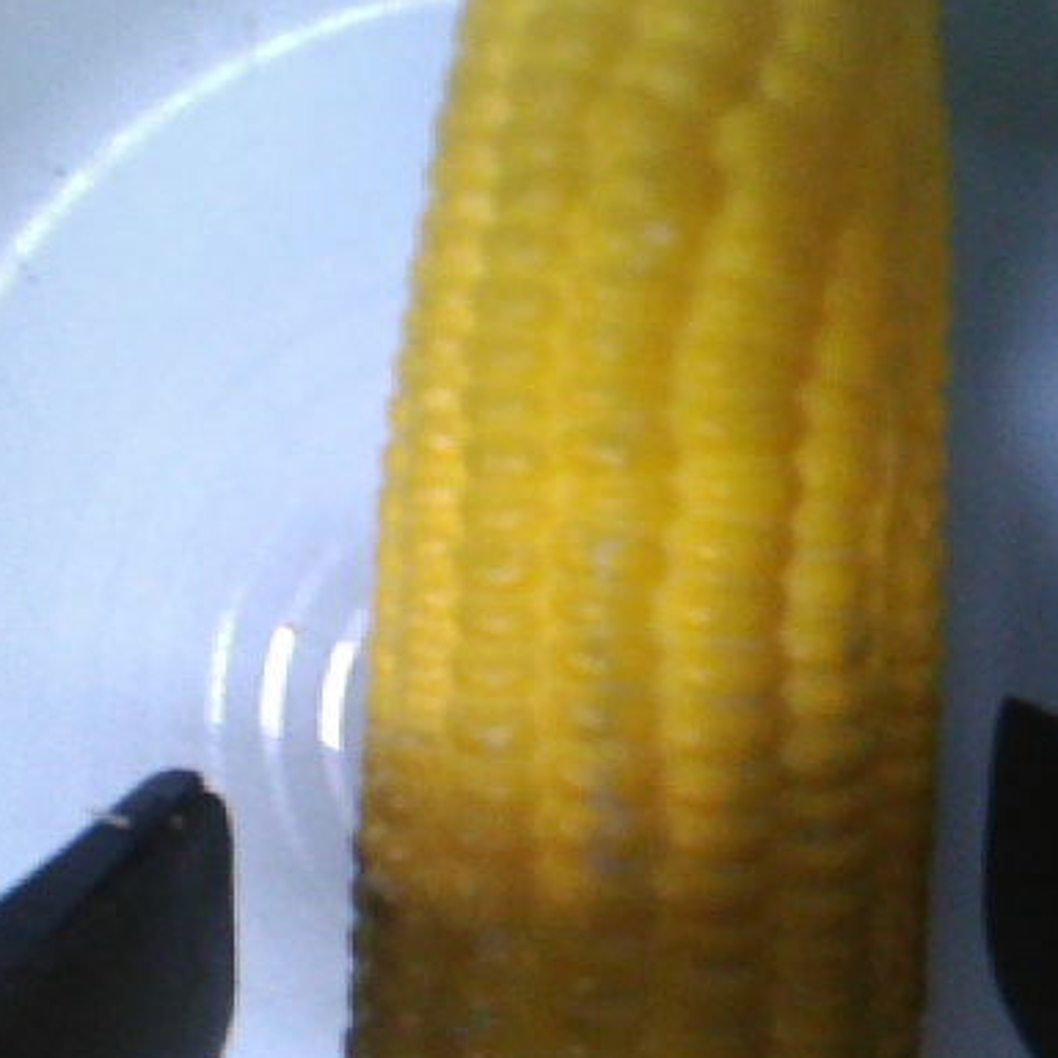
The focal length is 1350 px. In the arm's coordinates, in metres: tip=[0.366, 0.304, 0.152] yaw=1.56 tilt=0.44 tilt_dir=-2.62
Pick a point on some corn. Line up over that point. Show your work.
Corn: pixel (646, 836)
Spot straight below the gripper: (626, 861)
Offset right in the picture: about 0.007 m
Offset up in the picture: about 0.007 m
Picture right, in the arm's axes = (cos(yaw), sin(yaw)) = (cos(1.56), sin(1.56)) = (0.011, 1.000)
Picture up, in the arm's axes = (-sin(yaw), cos(yaw)) = (-1.000, 0.011)
Move = offset right * picture right + offset up * picture up = 0.007 * (0.011, 1.000) + 0.007 * (-1.000, 0.011) = (-0.007, 0.007) m
Goal = tip + move = (0.366, 0.304) + (-0.007, 0.007) = (0.359, 0.311) m
Length of the move = sqrt((-0.007)^2 + 0.007^2) = 0.010 m
Lined up already (within 0.02 m)? 0.010 < 0.02, so yes
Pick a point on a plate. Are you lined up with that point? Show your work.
Plate: pixel (64, 287)
Spot straight below the gripper: (626, 861)
Offset right in the picture: about -0.065 m
Offset up in the picture: about 0.055 m
Picture right, in the arm's axes = (cos(yaw), sin(yaw)) = (cos(1.56), sin(1.56)) = (0.011, 1.000)
Picture up, in the arm's axes = (-sin(yaw), cos(yaw)) = (-1.000, 0.011)
Move = offset right * picture right + offset up * picture up = -0.065 * (0.011, 1.000) + 0.055 * (-1.000, 0.011) = (-0.056, -0.064) m
Goal = tip + move = (0.366, 0.304) + (-0.056, -0.064) = (0.310, 0.240) m
Length of the move = sqrt((-0.056)^2 + (-0.064)^2) = 0.085 m
Lined up (within 0.02 m)? 0.085 >= 0.02, so no
